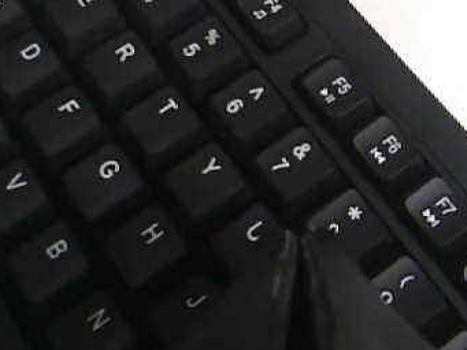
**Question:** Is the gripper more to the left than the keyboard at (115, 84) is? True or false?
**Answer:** false

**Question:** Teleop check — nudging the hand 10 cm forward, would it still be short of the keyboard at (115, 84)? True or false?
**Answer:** false

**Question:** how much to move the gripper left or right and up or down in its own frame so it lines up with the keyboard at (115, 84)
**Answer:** 4.3 cm to the left, 2.6 cm up

